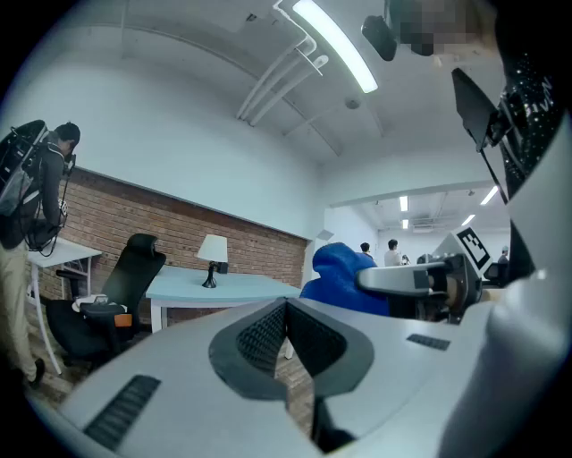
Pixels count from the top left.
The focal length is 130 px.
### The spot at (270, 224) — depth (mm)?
Estimated at 1851 millimetres.

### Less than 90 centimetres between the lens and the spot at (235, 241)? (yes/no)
no

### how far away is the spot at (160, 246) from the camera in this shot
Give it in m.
Close to 1.057 metres.

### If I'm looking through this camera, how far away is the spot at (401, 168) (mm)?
It's about 1577 millimetres away.

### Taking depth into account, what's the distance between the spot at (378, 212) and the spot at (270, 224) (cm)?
446.4 centimetres

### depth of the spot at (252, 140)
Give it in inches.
The camera is 66.7 inches from the spot at (252, 140).

